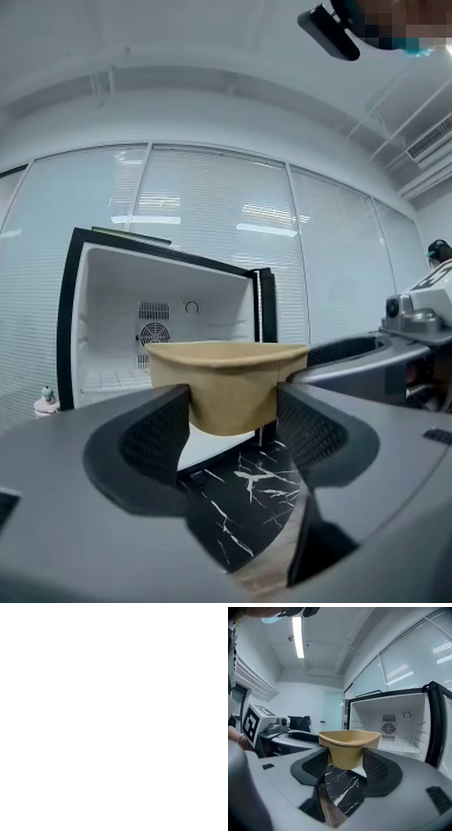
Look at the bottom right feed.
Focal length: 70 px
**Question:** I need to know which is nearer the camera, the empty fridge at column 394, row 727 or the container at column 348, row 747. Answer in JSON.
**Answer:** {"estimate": "container"}

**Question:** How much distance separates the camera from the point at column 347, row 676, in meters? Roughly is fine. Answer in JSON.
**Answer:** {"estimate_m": 2.37}

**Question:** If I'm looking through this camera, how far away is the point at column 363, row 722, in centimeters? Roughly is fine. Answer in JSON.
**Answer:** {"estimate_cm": 48}

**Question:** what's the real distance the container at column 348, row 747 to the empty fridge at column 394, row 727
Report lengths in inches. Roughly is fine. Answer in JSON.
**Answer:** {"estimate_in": 17}

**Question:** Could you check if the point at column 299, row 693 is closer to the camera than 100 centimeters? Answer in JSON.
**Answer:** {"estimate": false}

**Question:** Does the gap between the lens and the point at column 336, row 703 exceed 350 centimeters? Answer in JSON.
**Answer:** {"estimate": false}

